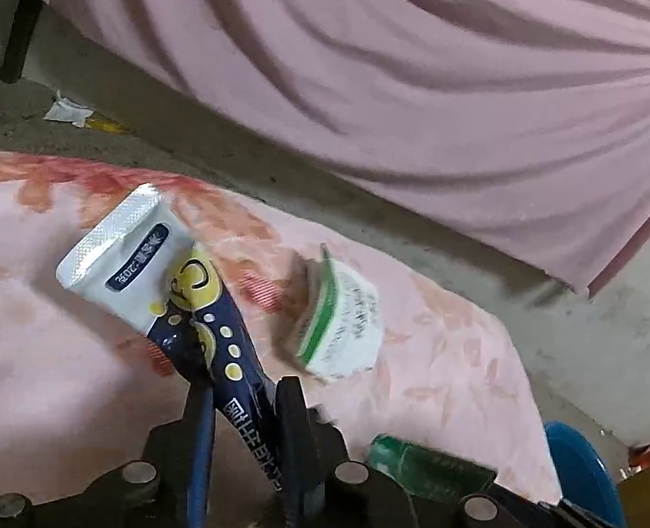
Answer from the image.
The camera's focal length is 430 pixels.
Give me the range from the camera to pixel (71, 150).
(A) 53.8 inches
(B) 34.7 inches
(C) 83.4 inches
B
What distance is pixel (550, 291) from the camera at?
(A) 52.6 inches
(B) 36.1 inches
A
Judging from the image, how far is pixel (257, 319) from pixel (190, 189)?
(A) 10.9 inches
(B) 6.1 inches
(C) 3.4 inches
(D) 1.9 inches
C
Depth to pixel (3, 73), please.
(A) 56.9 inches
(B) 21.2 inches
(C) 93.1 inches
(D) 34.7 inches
D
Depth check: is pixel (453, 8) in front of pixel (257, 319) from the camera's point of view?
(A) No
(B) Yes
A
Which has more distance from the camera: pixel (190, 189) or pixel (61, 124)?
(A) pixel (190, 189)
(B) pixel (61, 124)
B
